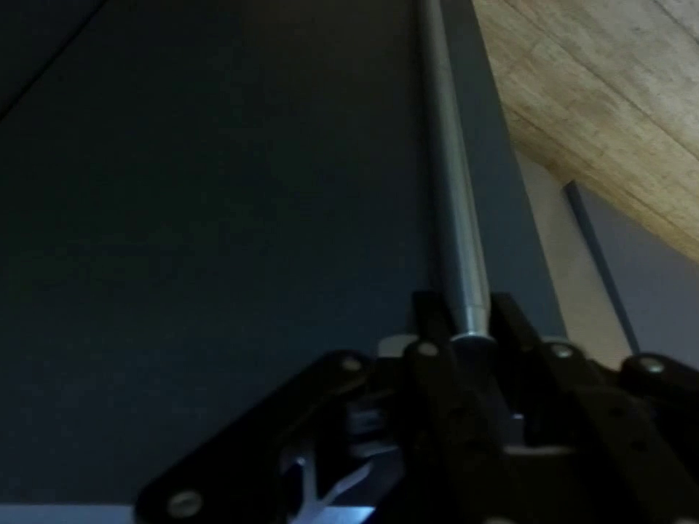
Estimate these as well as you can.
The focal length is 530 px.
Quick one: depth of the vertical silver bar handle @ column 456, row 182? I'd estimate 0.191 metres.
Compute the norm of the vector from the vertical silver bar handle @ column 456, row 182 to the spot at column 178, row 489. Roughly 0.141 metres in a straight line.
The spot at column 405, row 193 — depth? Roughly 0.202 metres.
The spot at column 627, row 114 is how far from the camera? 0.987 metres, roughly.
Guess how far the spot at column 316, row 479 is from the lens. The camera is 0.106 metres from the spot at column 316, row 479.
